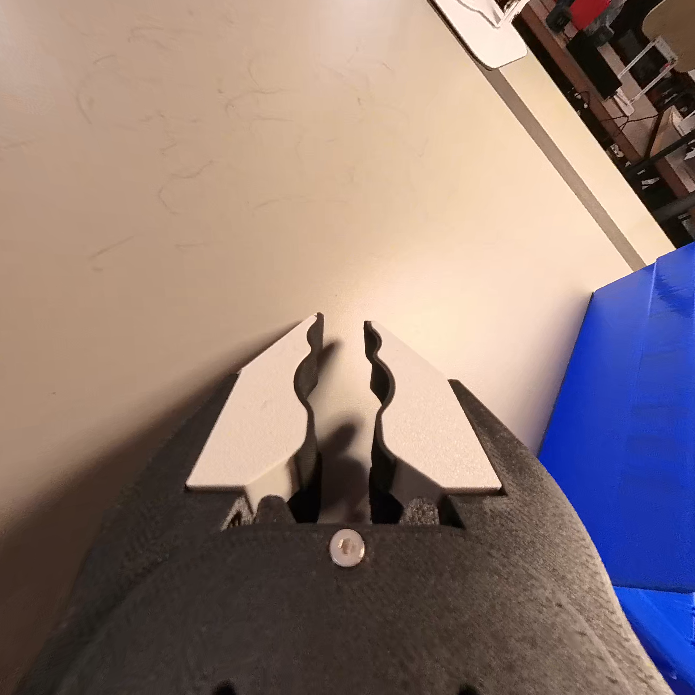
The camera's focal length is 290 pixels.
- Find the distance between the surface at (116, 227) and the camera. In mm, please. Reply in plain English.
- The surface at (116, 227) has a depth from the camera of 129 millimetres.
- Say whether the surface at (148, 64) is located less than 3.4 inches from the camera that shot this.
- No
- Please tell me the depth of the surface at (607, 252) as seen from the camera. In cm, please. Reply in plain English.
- Looking through the camera, the surface at (607, 252) is about 34.9 centimetres away.
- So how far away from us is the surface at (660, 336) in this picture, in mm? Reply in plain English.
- From where the picture was taken, the surface at (660, 336) is about 196 millimetres away.
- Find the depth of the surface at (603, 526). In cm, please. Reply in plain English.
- The surface at (603, 526) sits 13.8 centimetres from the camera.
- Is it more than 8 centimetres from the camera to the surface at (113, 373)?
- Yes
